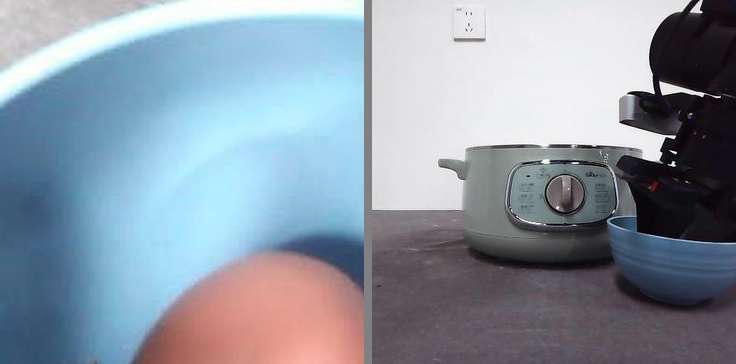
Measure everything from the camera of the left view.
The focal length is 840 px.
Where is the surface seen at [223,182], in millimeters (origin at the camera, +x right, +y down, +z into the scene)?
(6, 0, 133)

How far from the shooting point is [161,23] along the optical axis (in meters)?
0.099

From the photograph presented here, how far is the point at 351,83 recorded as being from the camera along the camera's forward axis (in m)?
0.110

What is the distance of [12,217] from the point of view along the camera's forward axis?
0.122 meters

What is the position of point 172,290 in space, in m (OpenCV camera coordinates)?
(-0.002, 0.018, 0.140)

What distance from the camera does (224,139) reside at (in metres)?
0.126

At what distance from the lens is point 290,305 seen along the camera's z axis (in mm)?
115

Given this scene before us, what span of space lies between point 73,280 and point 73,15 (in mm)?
54

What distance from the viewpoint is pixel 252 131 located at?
4.92 inches

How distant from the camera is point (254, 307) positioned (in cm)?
11.5

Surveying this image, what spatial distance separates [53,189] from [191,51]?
0.033m

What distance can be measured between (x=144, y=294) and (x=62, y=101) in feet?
0.145

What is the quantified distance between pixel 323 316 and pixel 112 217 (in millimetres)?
38

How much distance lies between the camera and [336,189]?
0.135 metres

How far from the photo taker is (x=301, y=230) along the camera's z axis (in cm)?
13.8

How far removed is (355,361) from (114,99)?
0.047 metres

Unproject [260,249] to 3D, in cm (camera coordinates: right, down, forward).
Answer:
(1.3, 1.1, 13.9)
